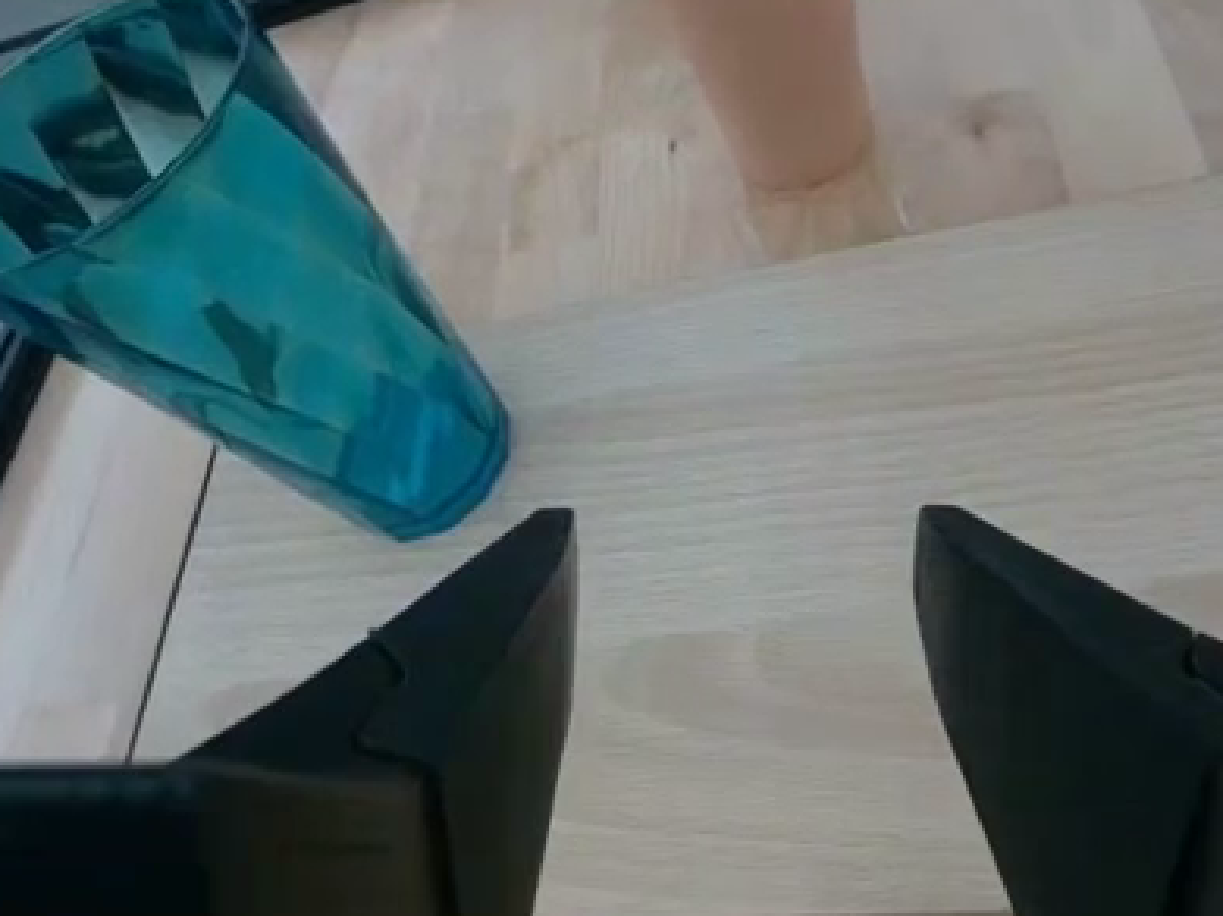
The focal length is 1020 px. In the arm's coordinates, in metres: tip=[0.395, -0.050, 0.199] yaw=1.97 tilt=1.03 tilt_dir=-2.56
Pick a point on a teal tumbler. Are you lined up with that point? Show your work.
Teal tumbler: at (136, 214)
Going straight down, the gripper lands at: (906, 869)
Offset right in the picture: about -0.117 m
Offset up in the picture: about 0.095 m
Picture right, in the arm's axes = (cos(yaw), sin(yaw)) = (cos(1.97), sin(1.97)) = (-0.389, 0.921)
Picture up, in the arm's axes = (-sin(yaw), cos(yaw)) = (-0.921, -0.389)
Move = offset right * picture right + offset up * picture up = -0.117 * (-0.389, 0.921) + 0.095 * (-0.921, -0.389) = (-0.042, -0.145) m
Goal = tip + move = (0.395, -0.050) + (-0.042, -0.145) = (0.353, -0.195) m
Distance to move = sqrt((-0.042)^2 + (-0.145)^2) = 0.151 m
Lined up (within 0.02 m)? 0.151 >= 0.02, so no
